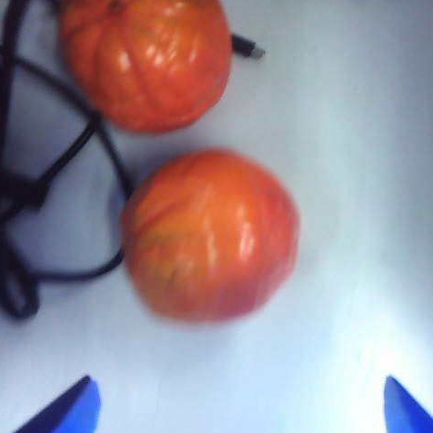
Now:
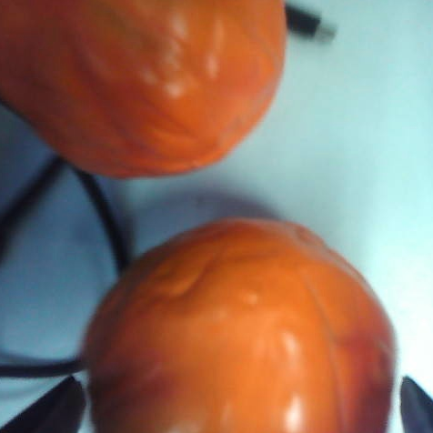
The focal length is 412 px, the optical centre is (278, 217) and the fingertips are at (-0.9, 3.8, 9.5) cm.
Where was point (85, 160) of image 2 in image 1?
[121, 114]
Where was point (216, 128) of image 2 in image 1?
[194, 96]
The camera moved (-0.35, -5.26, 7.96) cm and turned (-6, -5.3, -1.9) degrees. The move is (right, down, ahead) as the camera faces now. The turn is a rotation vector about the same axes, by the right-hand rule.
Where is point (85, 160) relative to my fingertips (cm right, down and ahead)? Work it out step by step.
Same point in image 1: (121, 114)
Lens distortion: small
Corrected for the turn = (121, 114) rotated by (6, 5.3, 1.9) degrees = (163, 66)
Parallax in y = 66 - 160 = -94 px
Pixels from centre = 66 - 217 = -151 px
Depth = (focal length * move down - pixels from centre * move ahead) / parallax = (412 * (-5.26) - (-151) * 7.96) / (-94) = (-2167.12 - (-1201.96)) / (-94) = -965.16 / (-94) = 10.3 cm
Right of the camera = (x - centre x) * depth / focal length = (85 - 278) * 10.3 / 412 = -4.8 cm
Down from the camera = (y - centre y) * depth / focal length = (160 - 217) * 10.3 / 412 = -1.4 cm
Offset = (right, down, depth) - fingertips = (-4.8, -1.4, 10.3) - (-0.9, 3.8, 9.5) = (-3.9, -5.2, 0.8) cm
Between the fingers? no
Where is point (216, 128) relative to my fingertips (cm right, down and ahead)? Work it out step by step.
Same point in image 1: (194, 96)
Lens distortion: small
Corrected for the turn = (194, 96) rotated by (6, 5.3, 1.9) degrees = (236, 47)
Parallax in y = 47 - 128 = -81 px
Pixels from centre = 47 - 217 = -170 px
Depth = (focal length * move down - pixels from centre * move ahead) / parallax = (412 * (-5.26) - (-170) * 7.96) / (-81) = (-2167.12 - (-1353.2)) / (-81) = -813.92 / (-81) = 10.0 cm
Right of the camera = (x - centre x) * depth / focal length = (216 - 278) * 10.0 / 412 = -1.5 cm
Down from the camera = (y - centre y) * depth / focal length = (128 - 217) * 10.0 / 412 = -2.2 cm
Offset = (right, down, depth) - fingertips = (-1.5, -2.2, 10.0) - (-0.9, 3.8, 9.5) = (-0.6, -6.0, 0.5) cm
Between the fingers? no
